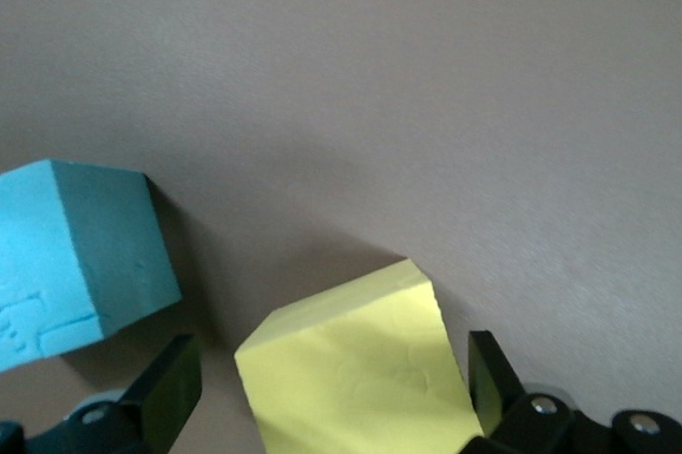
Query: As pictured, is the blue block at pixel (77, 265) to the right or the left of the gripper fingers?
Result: left
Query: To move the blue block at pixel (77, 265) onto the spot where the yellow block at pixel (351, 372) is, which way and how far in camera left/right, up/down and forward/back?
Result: right by 85 millimetres, down by 31 millimetres, back by 3 millimetres
